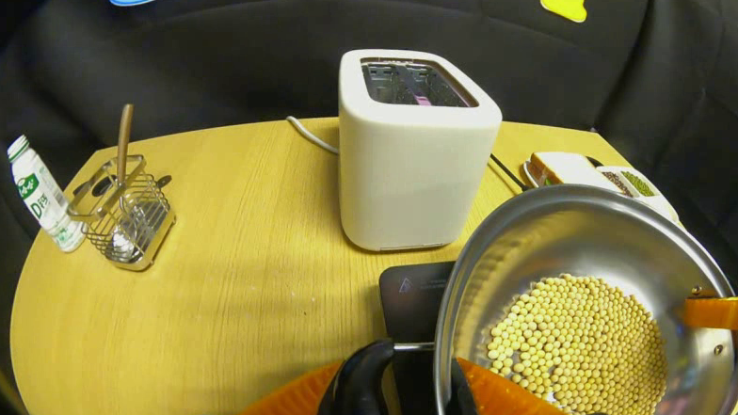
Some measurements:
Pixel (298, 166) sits 41.9cm from the camera.
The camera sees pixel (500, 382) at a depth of 9.8cm.
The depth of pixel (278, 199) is 36.3cm.
